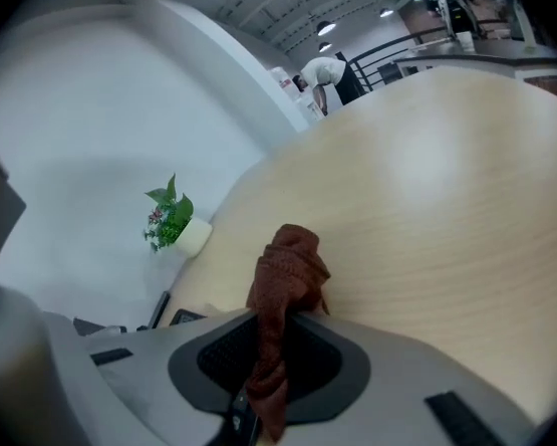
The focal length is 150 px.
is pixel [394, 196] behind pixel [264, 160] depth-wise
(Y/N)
N
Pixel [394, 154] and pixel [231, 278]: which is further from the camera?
Pixel [231, 278]
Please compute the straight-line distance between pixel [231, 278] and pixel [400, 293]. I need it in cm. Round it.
21 cm
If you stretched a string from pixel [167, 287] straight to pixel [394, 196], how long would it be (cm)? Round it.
62 cm
